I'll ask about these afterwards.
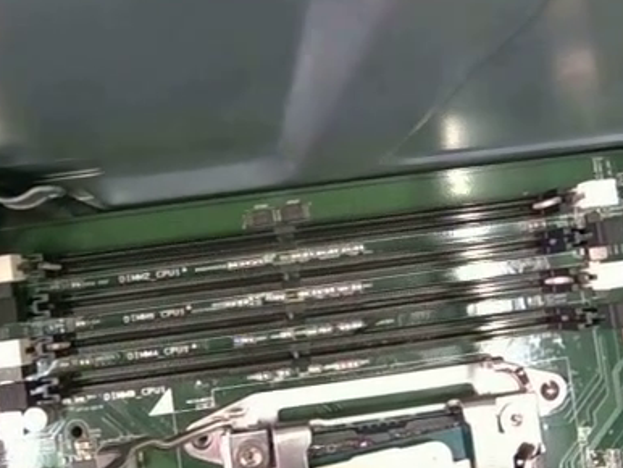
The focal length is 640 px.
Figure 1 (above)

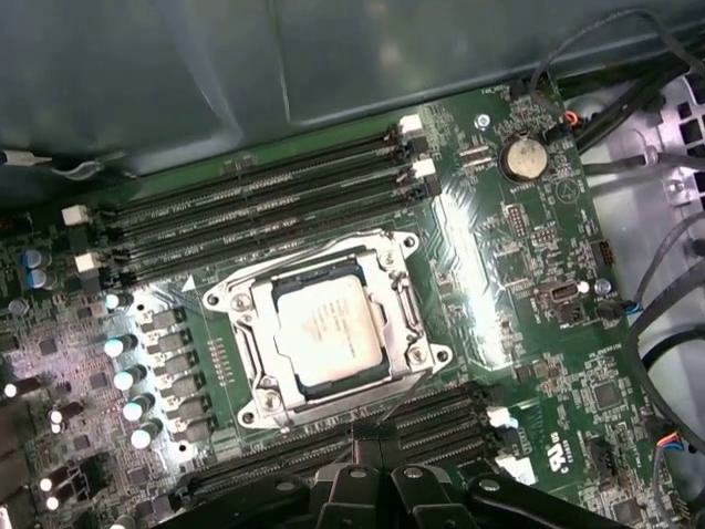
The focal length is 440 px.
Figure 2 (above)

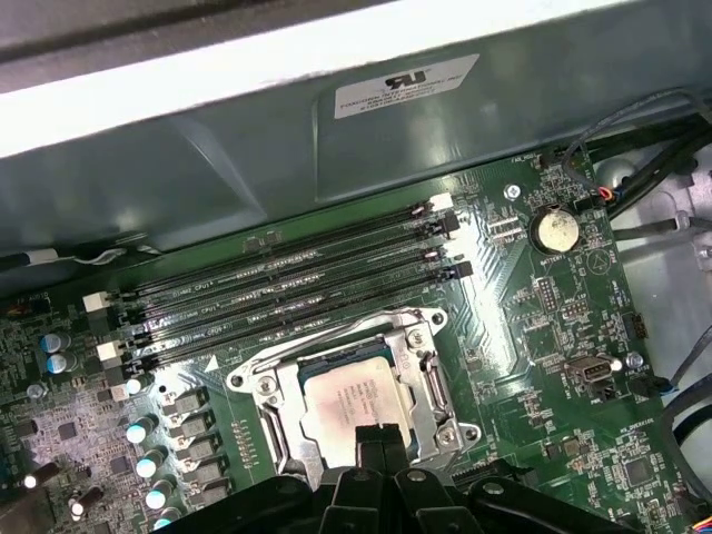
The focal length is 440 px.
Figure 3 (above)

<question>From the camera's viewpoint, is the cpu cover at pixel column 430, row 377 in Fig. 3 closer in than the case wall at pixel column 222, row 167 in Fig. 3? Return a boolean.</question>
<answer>false</answer>
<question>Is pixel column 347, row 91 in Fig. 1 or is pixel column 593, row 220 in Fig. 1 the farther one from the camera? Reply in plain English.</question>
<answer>Pixel column 593, row 220 in Fig. 1 is the more distant one.</answer>
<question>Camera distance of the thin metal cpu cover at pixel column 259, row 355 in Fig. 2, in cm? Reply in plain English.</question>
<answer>Roughly 19.6 centimetres.</answer>
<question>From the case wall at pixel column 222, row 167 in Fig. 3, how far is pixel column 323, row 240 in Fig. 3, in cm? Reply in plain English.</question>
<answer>They're about 9.1 centimetres apart.</answer>
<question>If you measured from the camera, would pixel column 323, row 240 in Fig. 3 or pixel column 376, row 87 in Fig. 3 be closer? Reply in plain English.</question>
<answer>Pixel column 376, row 87 in Fig. 3 is closest.</answer>
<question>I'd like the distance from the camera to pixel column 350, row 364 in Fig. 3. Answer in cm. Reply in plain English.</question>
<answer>Close to 19.2 centimetres.</answer>
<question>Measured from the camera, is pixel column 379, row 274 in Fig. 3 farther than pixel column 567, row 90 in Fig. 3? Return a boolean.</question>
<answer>true</answer>
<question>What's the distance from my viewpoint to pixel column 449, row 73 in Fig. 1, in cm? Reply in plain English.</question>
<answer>Pixel column 449, row 73 in Fig. 1 sits about 10.6 centimetres away.</answer>
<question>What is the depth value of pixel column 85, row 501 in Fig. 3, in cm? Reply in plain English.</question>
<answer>I'd estimate 17.9 centimetres.</answer>
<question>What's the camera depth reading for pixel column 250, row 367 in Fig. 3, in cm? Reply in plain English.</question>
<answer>Approximately 19.2 centimetres.</answer>
